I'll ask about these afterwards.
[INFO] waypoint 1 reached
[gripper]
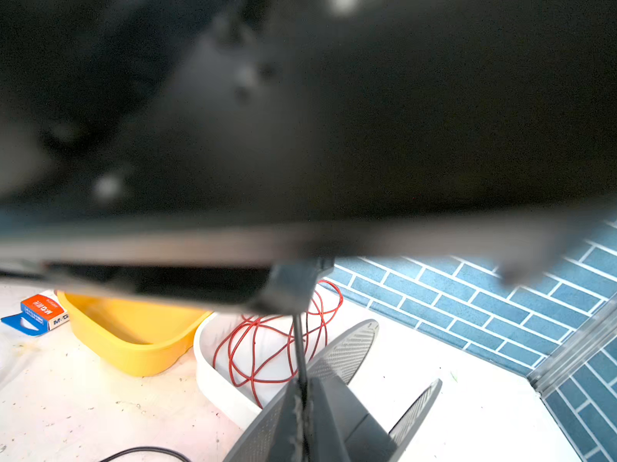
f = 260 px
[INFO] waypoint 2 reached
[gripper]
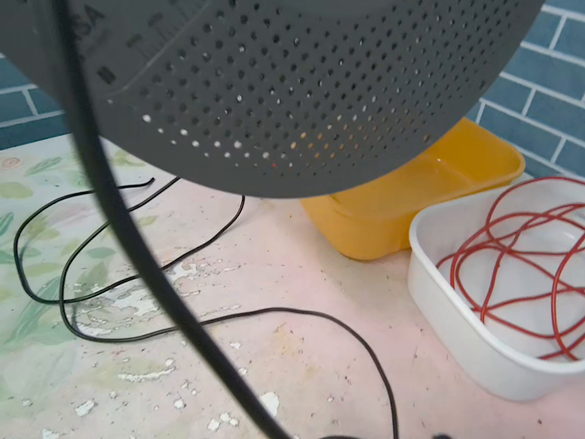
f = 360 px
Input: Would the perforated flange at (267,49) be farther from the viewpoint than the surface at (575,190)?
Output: No.
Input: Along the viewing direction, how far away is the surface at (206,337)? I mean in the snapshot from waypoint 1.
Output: ~32.2 cm.
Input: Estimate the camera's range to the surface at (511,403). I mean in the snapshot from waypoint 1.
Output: ~49.6 cm.
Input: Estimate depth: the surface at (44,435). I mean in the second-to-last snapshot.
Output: ~22.7 cm.
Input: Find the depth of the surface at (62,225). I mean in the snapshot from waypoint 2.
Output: ~40.4 cm.
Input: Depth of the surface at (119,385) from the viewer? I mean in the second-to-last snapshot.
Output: ~28.2 cm.
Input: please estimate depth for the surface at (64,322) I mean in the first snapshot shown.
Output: ~31.5 cm.
